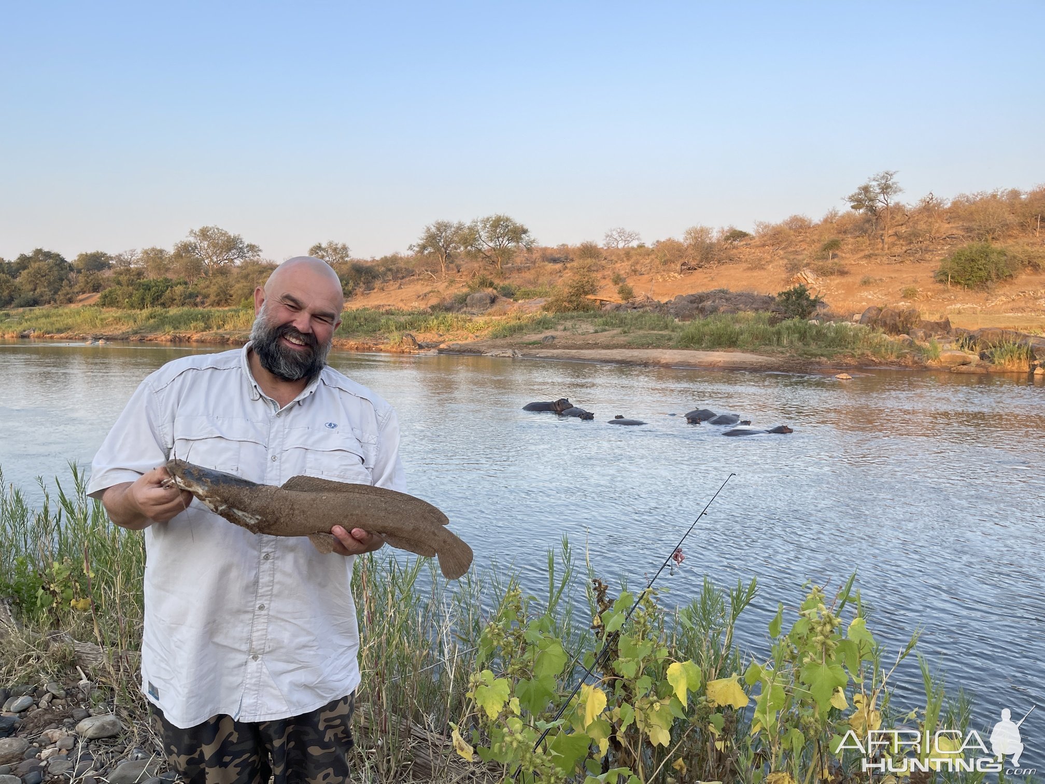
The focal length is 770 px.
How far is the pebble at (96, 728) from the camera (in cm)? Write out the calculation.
Edges: (76, 730), (121, 724)
True span ≈ 18.4 cm
Span in pixels = √((121 − 76)² + (730 − 724)²) = 45 px
Depth = focal length × true span ÷ span in pixels = 770 × 18.4 ÷ 45 = 314.8 cm
